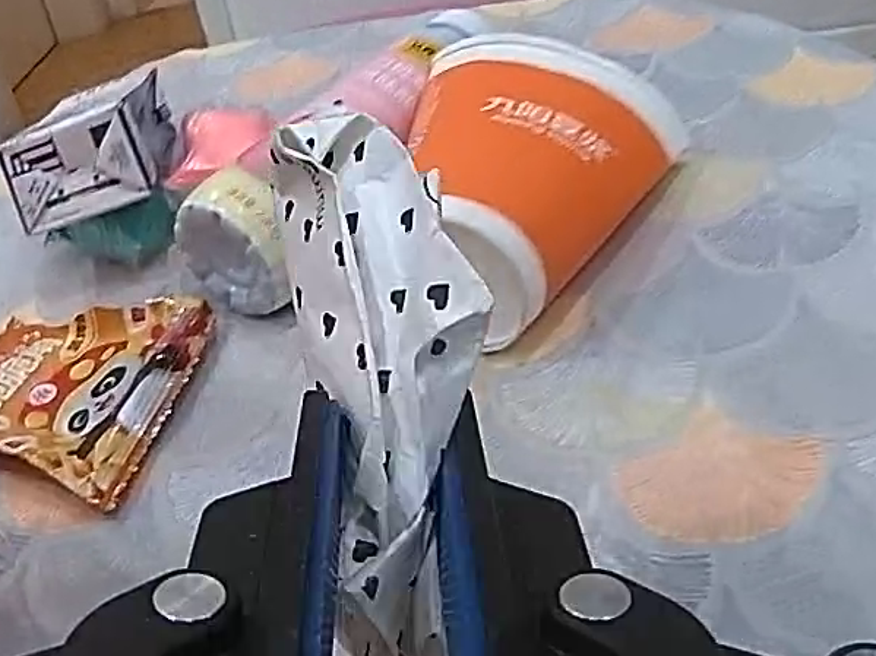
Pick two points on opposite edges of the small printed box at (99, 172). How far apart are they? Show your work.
True size: about 4.7 cm
Endpoints: (71, 104), (116, 212)
Apparent size = sqrt((116 - 71)^2 + (212 - 104)^2) = 117 px
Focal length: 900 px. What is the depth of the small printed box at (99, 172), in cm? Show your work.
Distance from the camera = focal length * true size / apparent size = 900 * 4.7 / 117 = 36.2 cm
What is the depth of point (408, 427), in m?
0.104
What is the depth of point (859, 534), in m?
0.200
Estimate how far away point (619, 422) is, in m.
0.254
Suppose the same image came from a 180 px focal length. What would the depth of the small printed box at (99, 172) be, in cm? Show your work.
Distance from the camera = focal length * true size / apparent size = 180 * 4.7 / 117 = 7.2 cm
